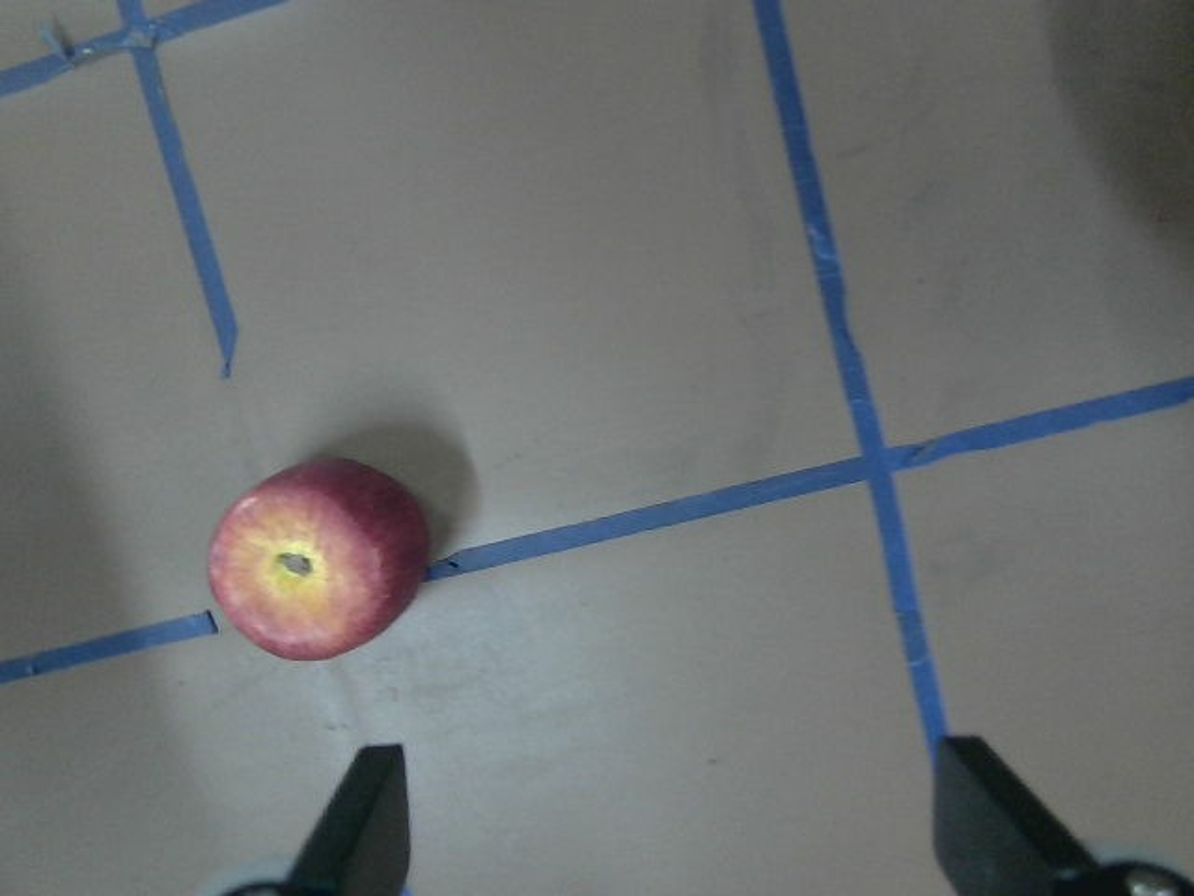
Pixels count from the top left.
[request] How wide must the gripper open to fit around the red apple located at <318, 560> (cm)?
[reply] About 7.8cm
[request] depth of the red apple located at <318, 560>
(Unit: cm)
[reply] About 30.3cm
